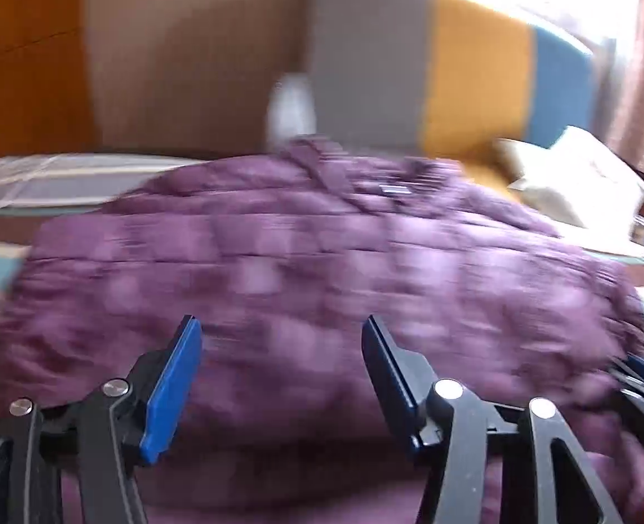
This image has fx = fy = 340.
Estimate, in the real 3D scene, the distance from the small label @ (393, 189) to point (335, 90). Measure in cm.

69.7 cm

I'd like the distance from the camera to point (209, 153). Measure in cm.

128.1 cm

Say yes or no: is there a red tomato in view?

No

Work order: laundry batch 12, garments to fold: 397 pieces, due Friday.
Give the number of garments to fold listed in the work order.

397 pieces

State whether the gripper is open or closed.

The gripper is open.

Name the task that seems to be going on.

Handling or folding a quilted jacket

